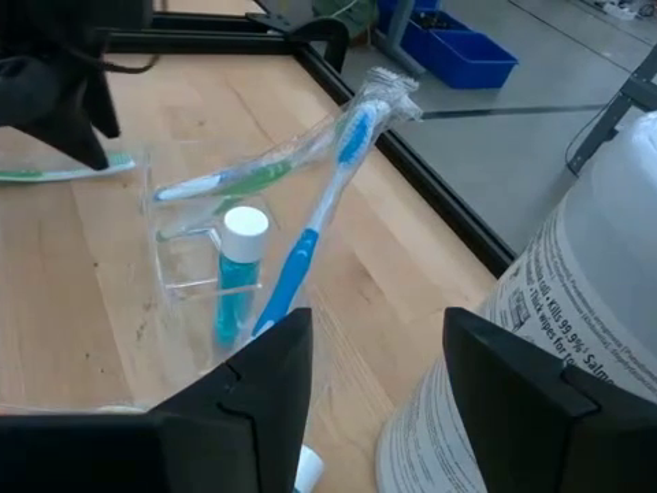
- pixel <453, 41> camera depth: 293 centimeters
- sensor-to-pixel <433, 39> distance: 278 centimeters
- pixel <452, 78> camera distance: 279 centimeters
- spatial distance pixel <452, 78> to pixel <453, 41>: 34 centimeters
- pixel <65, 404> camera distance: 24 centimeters
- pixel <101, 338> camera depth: 27 centimeters
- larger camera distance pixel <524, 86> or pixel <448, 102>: pixel <524, 86>
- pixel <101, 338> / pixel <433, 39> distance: 298 centimeters
